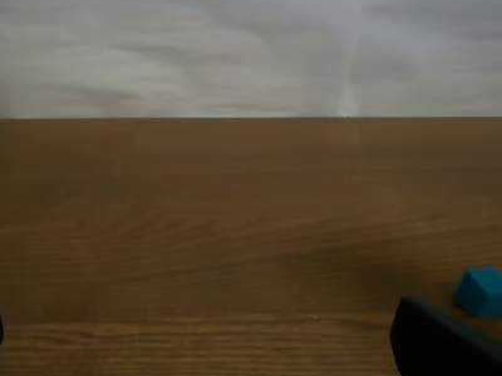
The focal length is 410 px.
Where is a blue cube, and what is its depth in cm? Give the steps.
Position in the image: (488, 291)
Endpoints: (485, 318), (489, 268)
Apparent size = sqrt((489 - 485)^2 + (318 - 268)^2) = 50 px
Actual size ≈ 3.8 cm
Depth = focal length * actual size / apparent size = 410 * 3.8 / 50 = 31.2 cm
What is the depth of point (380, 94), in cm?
63.9
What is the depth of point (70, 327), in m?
0.302
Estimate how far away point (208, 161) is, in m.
0.526
